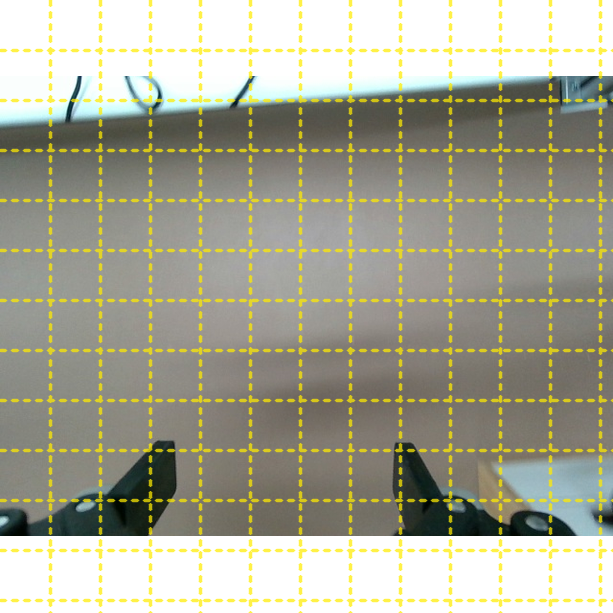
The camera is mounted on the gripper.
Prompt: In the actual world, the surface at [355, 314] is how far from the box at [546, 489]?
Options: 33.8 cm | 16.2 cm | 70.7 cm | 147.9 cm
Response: 33.8 cm

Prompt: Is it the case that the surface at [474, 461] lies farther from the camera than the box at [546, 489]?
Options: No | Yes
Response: Yes

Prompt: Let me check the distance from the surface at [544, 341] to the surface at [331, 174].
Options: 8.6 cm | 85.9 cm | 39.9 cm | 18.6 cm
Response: 39.9 cm

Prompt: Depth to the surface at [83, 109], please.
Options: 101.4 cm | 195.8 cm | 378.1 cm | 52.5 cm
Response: 52.5 cm

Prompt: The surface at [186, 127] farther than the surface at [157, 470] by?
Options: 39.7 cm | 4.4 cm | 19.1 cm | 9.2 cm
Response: 39.7 cm

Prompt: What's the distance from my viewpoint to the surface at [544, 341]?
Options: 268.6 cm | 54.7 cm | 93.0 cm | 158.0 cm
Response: 54.7 cm

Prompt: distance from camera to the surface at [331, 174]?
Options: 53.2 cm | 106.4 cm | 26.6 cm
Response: 53.2 cm

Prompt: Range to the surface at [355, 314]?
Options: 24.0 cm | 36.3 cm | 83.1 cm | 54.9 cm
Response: 54.9 cm

